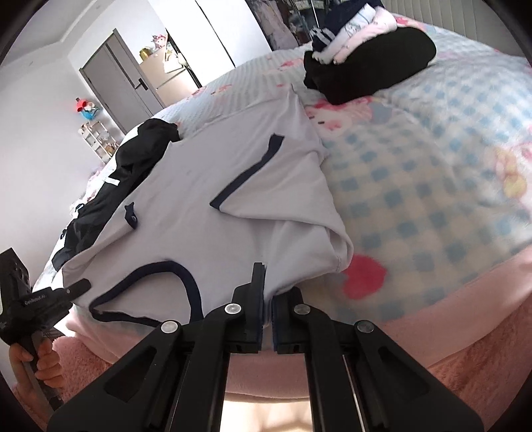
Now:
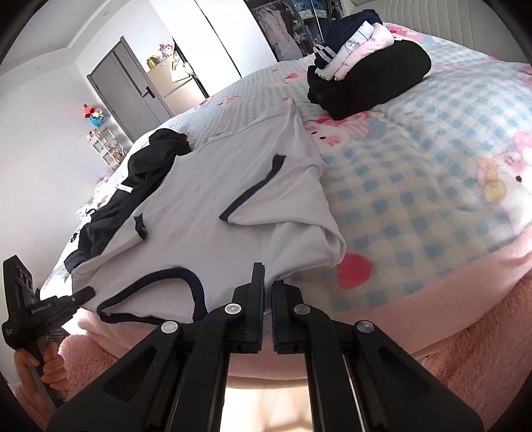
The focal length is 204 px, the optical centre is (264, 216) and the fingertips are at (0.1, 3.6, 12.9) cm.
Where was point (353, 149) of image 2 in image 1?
[357, 134]
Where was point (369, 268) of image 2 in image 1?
[382, 273]
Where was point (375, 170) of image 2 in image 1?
[384, 156]
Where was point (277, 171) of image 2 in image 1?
[274, 154]
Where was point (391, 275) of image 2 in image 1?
[408, 283]
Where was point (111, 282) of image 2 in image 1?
[102, 277]
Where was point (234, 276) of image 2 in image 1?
[230, 273]
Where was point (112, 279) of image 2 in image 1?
[103, 273]
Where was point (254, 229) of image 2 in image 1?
[250, 221]
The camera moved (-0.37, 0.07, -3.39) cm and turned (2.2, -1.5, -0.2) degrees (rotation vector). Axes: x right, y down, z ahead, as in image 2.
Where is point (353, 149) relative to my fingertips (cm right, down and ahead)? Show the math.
In image 1: (357, 134)
Lens distortion: too large to triangulate
Estimated depth ≈ 24.9 cm
Right of the camera ≈ 12.2 cm
Down from the camera ≈ -9.1 cm
From the fingertips = (right, down, depth) − fingertips = (12.2, -9.1, 24.9) − (0.1, 3.6, 12.9) = (12.1, -12.7, 12.0) cm
Between the fingers? no
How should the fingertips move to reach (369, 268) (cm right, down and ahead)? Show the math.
In image 1: (382, 273)
Lens distortion: too large to triangulate
Estimated depth ≈ 14.5 cm
Right of the camera ≈ 8.5 cm
Down from the camera ≈ 4.2 cm
From the fingertips = (right, down, depth) − fingertips = (8.5, 4.2, 14.5) − (0.1, 3.6, 12.9) = (8.4, 0.6, 1.6) cm
Between the fingers? no
